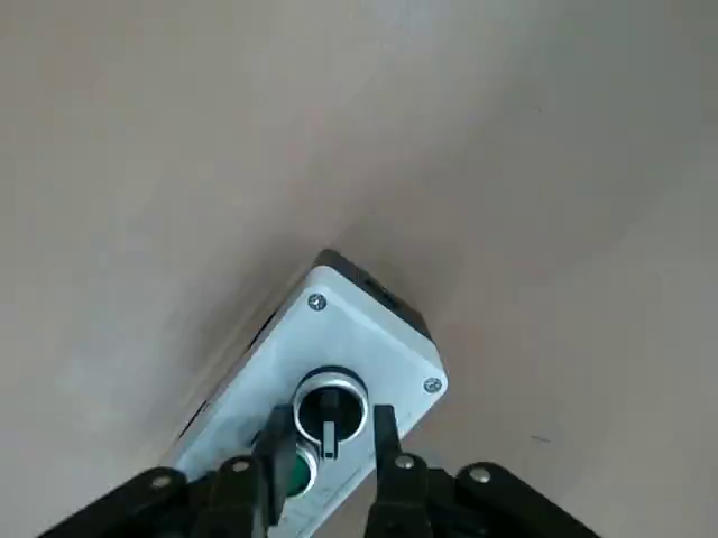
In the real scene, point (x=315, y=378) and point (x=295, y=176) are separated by 104 mm, point to point.
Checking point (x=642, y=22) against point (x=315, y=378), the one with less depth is point (x=315, y=378).
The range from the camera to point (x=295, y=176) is 217 mm.
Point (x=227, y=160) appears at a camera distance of 215 mm.
